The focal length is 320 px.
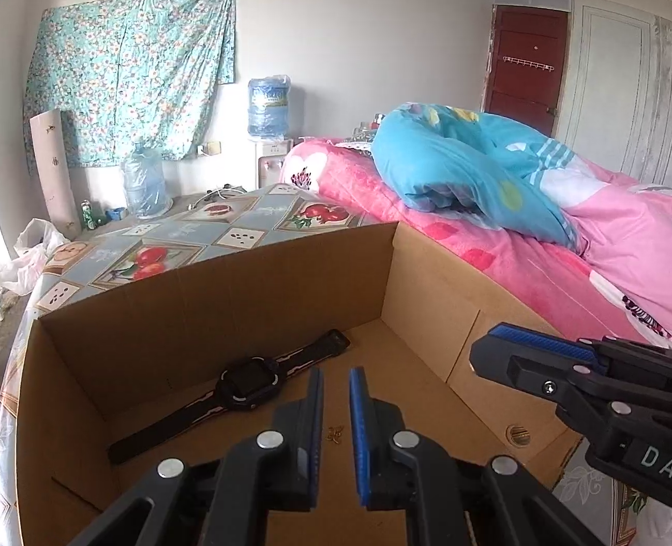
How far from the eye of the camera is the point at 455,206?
545 mm

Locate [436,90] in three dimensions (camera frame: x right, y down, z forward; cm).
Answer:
(85.8, -158.7, 231.8)

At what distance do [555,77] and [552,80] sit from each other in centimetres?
5.0

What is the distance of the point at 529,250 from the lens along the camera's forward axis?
1.476 feet

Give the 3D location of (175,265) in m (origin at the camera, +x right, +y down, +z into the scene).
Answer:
(-0.217, -0.014, 0.392)

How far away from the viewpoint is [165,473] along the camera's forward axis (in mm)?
57

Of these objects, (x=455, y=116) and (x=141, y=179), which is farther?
(x=141, y=179)

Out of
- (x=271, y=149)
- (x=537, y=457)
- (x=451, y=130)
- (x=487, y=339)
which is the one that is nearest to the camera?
(x=487, y=339)

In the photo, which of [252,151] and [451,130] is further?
[252,151]

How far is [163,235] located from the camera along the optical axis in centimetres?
46.2

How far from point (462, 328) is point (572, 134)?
9.045 ft

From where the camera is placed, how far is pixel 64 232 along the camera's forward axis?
4.308 ft

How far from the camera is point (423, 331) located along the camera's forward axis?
0.280 m

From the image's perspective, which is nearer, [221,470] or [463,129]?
[221,470]

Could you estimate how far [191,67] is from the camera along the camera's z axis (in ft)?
4.814

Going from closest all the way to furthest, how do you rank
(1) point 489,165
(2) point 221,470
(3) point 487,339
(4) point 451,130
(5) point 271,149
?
(2) point 221,470 < (3) point 487,339 < (1) point 489,165 < (4) point 451,130 < (5) point 271,149

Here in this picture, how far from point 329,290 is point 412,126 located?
36.3 cm

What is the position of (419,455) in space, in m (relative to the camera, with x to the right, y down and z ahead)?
(0.021, 0.044, 0.067)

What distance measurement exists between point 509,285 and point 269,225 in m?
0.369

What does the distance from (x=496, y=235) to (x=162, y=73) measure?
76.12 inches

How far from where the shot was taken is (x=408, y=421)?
9.15 inches

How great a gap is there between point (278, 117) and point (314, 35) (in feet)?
2.251

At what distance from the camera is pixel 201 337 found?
0.223 m
